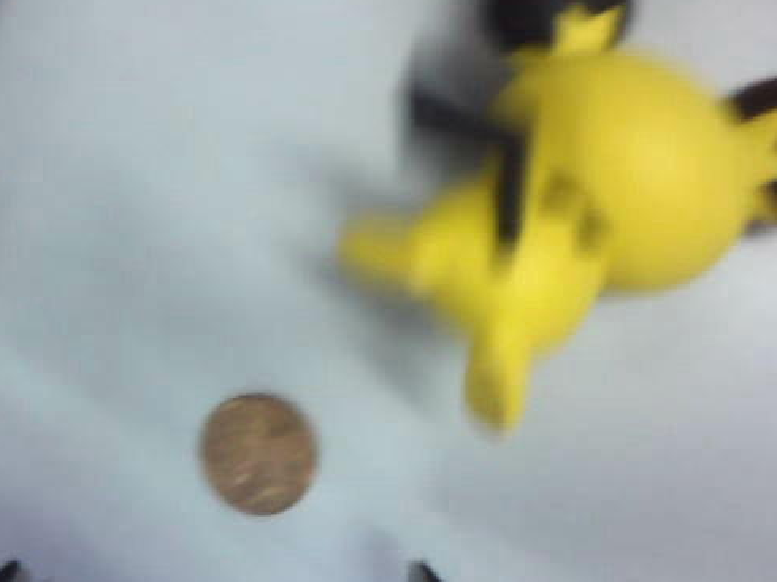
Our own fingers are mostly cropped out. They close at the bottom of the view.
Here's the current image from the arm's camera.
With 0.038 metres more along my pointing direction, would I still be short of the coin at [259, 446]? Reply YES or NO. Answer: NO.
